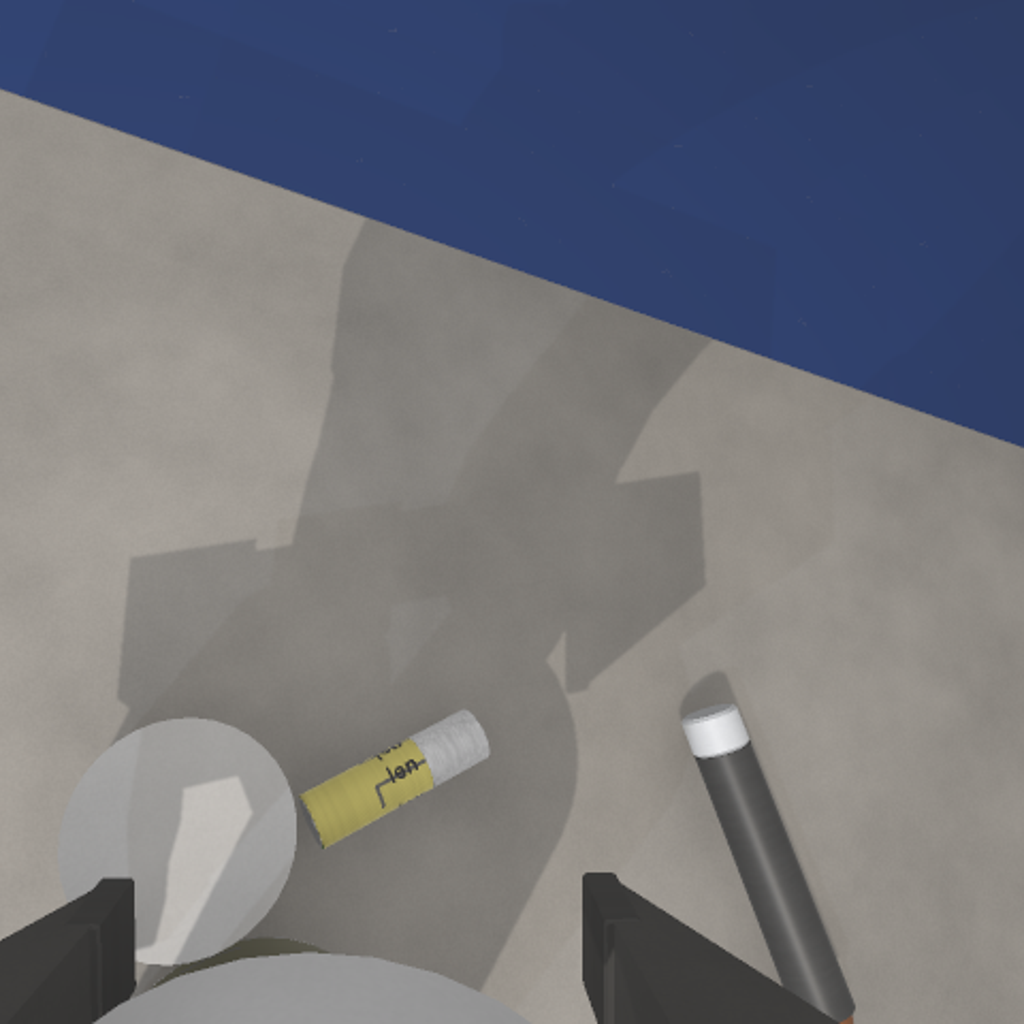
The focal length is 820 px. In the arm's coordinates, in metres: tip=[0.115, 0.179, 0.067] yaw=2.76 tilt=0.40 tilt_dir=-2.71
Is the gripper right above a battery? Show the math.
Battery: at (393, 777)
Spot straight below the gripper: (303, 877)
Offset right in the picture ≈ 0.020 m
Offset up in the picture ≈ 0.024 m
Picture right, in the arm's axes = (cos(yaw), sin(yaw)) = (cos(2.76), sin(2.76)) = (-0.928, 0.372)
Picture up, in the arm's axes = (-sin(yaw), cos(yaw)) = (-0.372, -0.928)
Move = offset right × picture right + offset up × picture up = 0.020 × (-0.928, 0.372) + 0.024 × (-0.372, -0.928) = (-0.027, -0.015) m
New position = tip + move = (0.115, 0.179) + (-0.027, -0.015) = (0.088, 0.164) m
Length of the move = √((-0.027)² + (-0.015)²) = 0.031 m
Lined up (within 0.02 m)? 0.031 ≥ 0.02, so no
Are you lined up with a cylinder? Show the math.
Cylinder: at (182, 835)
Spot straight below the gripper: (303, 877)
Offset right in the picture ≈ -0.032 m
Offset up in the picture ≈ 0.015 m
Picture right, in the arm's axes = (cos(yaw), sin(yaw)) = (cos(2.76), sin(2.76)) = (-0.928, 0.372)
Picture up, in the arm's axes = (-sin(yaw), cos(yaw)) = (-0.372, -0.928)
Move = offset right × picture right + offset up × picture up = -0.032 × (-0.928, 0.372) + 0.015 × (-0.372, -0.928) = (0.024, -0.026) m
New position = tip + move = (0.115, 0.179) + (0.024, -0.026) = (0.139, 0.153) m
Length of the move = √(0.024² + (-0.026)²) = 0.035 m
Lined up (within 0.02 m)? 0.035 ≥ 0.02, so no
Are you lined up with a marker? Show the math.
Marker: at (766, 860)
Spot straight below the gripper: (303, 877)
Offset right in the picture ≈ 0.127 m
Offset up in the picture ≈ -0.001 m
Picture right, in the arm's axes = (cos(yaw), sin(yaw)) = (cos(2.76), sin(2.76)) = (-0.928, 0.372)
Picture up, in the arm's axes = (-sin(yaw), cos(yaw)) = (-0.372, -0.928)
Move = offset right × picture right + offset up × picture up = 0.127 × (-0.928, 0.372) + (-0.001) × (-0.372, -0.928) = (-0.117, 0.048) m
New position = tip + move = (0.115, 0.179) + (-0.117, 0.048) = (-0.002, 0.227) m
Length of the move = √((-0.117)² + 0.048²) = 0.126 m
Lined up (within 0.02 m)? 0.126 ≥ 0.02, so no
